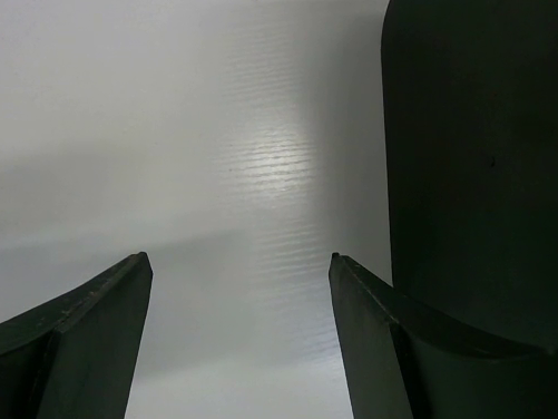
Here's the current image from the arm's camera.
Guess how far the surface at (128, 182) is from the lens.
0.234 m
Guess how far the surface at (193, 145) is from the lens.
0.240 m
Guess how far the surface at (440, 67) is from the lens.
0.186 m
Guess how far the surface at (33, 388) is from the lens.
0.073 m
